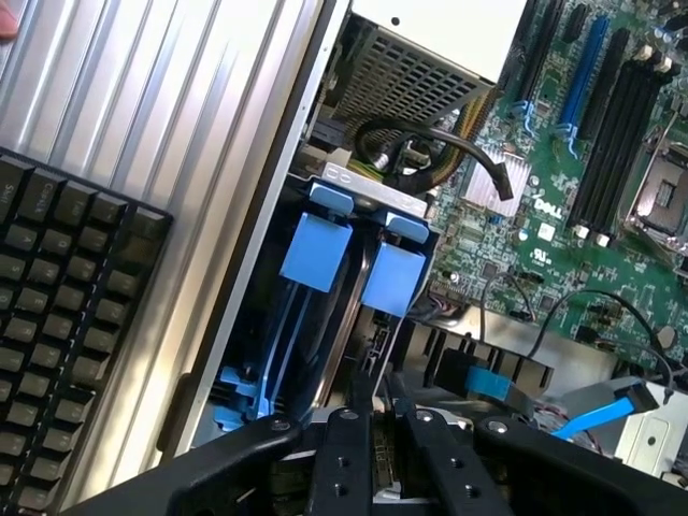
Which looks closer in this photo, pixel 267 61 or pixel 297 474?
pixel 297 474

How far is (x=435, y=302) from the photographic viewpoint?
12.28 inches

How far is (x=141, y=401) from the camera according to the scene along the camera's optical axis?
0.296 metres

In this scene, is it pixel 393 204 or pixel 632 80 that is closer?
pixel 393 204

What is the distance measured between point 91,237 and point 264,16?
192 mm

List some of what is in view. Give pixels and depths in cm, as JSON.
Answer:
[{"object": "disk", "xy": [362, 328], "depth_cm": 17.2}, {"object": "rails", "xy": [283, 343], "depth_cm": 20.1}]

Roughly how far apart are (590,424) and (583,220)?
0.166 m

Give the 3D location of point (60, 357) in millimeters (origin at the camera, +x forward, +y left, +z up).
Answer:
(260, 176, -59)

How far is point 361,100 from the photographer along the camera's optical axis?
22.4 cm

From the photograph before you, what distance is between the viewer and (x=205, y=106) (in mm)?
296

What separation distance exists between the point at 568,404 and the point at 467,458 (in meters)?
0.266

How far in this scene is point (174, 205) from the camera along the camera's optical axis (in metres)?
0.295

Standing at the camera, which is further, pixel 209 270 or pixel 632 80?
pixel 632 80

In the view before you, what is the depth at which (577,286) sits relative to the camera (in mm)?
342

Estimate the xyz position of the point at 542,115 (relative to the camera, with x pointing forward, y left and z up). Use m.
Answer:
(0.324, -0.153, 0.113)

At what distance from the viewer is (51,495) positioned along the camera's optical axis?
263mm

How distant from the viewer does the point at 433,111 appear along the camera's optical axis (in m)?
0.207

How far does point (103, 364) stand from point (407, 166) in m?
0.238
